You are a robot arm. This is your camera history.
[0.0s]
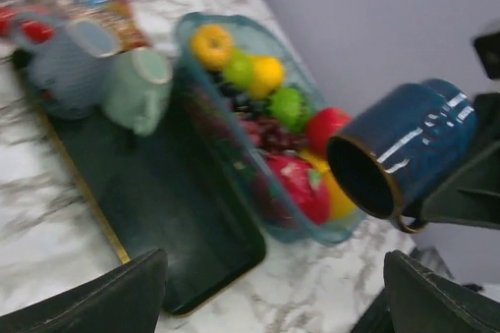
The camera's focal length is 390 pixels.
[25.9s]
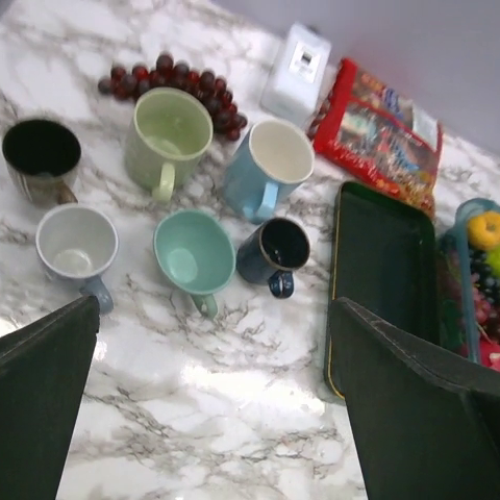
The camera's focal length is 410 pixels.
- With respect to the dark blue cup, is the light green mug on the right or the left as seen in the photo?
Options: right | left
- left
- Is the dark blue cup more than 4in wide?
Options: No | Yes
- No
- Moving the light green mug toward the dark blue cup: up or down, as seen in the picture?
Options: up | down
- down
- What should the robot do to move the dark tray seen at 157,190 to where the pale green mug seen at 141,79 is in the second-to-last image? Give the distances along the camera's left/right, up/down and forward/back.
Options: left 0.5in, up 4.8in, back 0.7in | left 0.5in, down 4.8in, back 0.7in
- left 0.5in, up 4.8in, back 0.7in
